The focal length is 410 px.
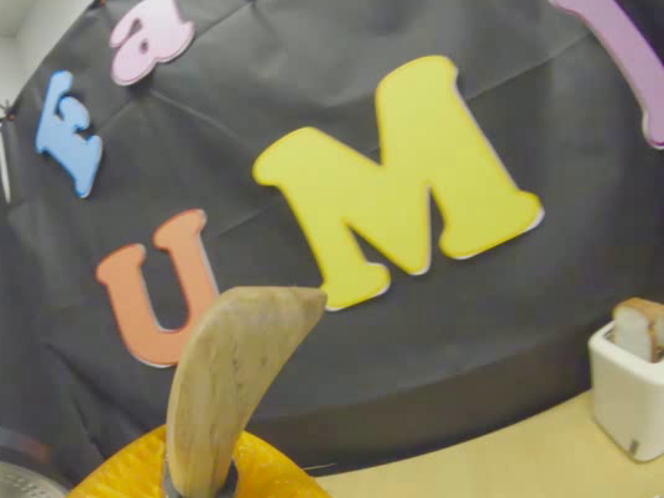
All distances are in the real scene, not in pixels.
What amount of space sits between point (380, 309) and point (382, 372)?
118mm

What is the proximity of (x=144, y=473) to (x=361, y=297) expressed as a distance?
562 millimetres

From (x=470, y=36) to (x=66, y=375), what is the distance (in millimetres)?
1252

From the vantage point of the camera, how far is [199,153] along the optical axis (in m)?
0.715

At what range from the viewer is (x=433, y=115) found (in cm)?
56.9

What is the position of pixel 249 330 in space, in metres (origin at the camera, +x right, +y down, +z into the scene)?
(-0.019, 0.022, 0.094)

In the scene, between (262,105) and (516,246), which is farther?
(262,105)

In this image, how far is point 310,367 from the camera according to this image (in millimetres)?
676

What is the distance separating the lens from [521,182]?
54.0 cm

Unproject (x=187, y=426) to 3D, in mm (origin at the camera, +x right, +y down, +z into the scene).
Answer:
(-32, 49, 86)

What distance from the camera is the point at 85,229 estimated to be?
2.754 ft

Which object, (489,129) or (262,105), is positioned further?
(262,105)

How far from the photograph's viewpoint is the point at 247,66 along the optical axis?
0.657 m

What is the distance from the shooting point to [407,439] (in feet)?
2.097

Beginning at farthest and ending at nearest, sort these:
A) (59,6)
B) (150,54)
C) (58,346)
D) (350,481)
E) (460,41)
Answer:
1. (59,6)
2. (58,346)
3. (150,54)
4. (350,481)
5. (460,41)

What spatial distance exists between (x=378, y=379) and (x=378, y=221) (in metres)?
0.284

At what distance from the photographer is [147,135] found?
0.755 metres

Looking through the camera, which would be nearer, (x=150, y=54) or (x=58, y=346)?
(x=150, y=54)

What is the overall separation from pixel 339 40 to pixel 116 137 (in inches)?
21.27

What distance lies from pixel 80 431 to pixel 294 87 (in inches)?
42.66

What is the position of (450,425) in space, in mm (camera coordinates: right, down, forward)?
(226, 322, 616)

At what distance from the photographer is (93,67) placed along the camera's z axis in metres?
0.791

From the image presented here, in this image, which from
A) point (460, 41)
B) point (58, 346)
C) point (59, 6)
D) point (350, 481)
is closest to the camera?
point (460, 41)
